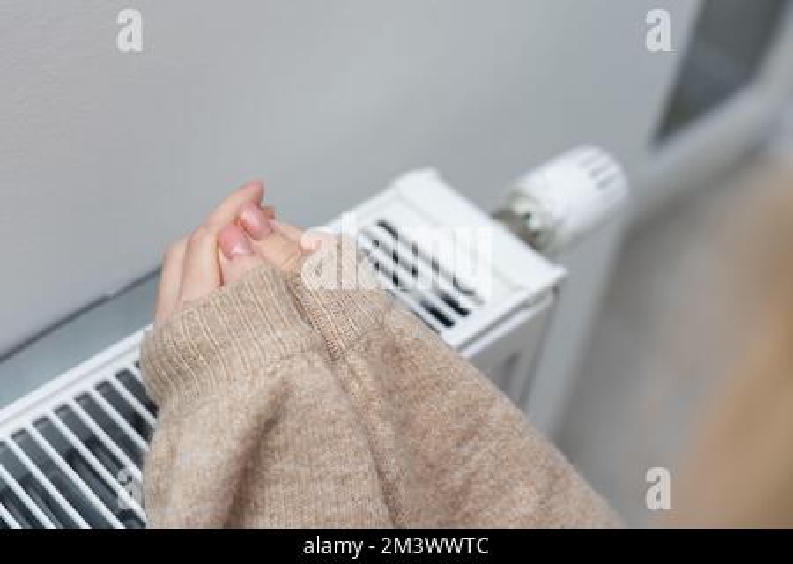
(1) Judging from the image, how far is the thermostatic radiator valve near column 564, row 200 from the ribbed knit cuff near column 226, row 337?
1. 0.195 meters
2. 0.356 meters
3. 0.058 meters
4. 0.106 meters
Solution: 2
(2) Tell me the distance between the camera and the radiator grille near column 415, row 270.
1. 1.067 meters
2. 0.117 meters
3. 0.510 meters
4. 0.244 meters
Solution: 1
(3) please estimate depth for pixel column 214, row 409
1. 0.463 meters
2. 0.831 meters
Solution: 2
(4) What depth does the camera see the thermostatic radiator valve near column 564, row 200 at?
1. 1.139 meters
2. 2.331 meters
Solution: 1
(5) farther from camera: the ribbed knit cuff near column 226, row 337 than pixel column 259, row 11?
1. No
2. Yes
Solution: 1
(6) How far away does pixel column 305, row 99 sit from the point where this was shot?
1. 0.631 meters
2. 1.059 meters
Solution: 2
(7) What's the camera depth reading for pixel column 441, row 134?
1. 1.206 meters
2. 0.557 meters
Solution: 1
